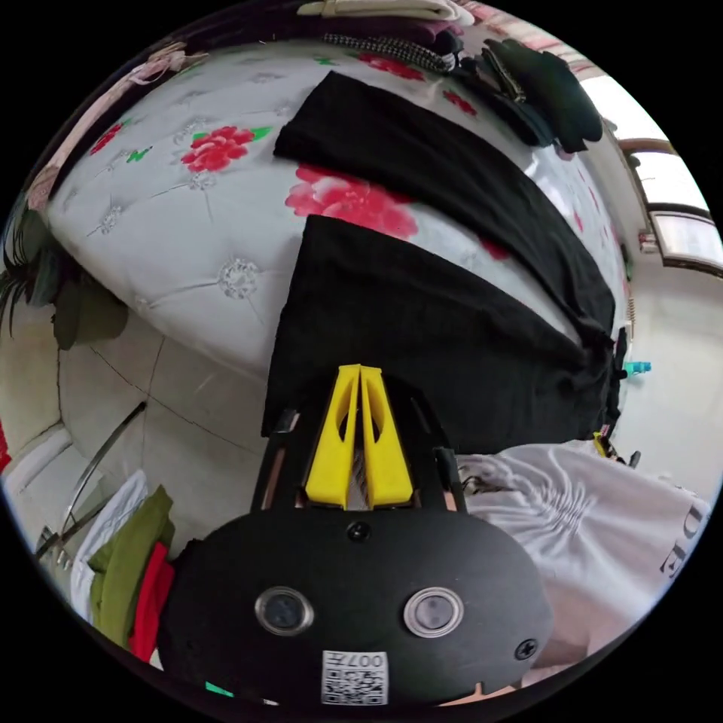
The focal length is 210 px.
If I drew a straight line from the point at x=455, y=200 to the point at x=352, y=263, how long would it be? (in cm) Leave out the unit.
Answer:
14.1
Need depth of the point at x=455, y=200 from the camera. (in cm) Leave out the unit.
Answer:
16.7
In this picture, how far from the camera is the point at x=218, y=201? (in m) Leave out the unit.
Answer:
0.112
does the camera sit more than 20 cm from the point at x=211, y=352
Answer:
No.
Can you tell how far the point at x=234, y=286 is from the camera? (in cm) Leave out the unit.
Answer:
13.0
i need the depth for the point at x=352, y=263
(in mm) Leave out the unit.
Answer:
151
